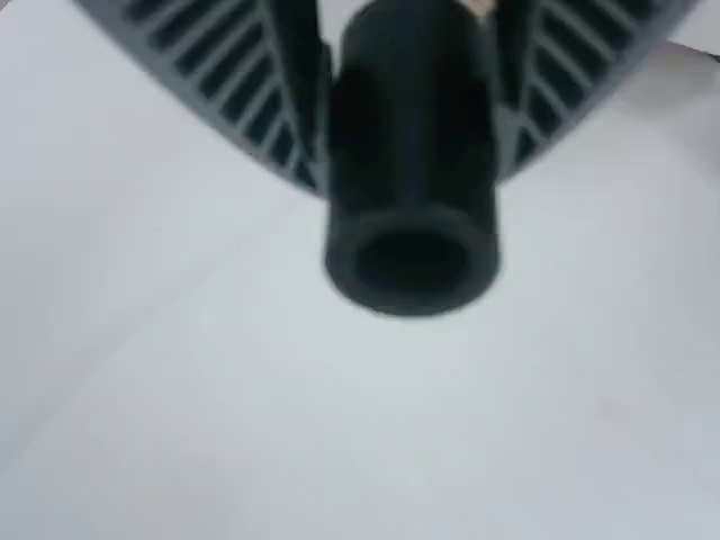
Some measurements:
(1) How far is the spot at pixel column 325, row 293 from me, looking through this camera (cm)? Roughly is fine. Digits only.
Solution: 25
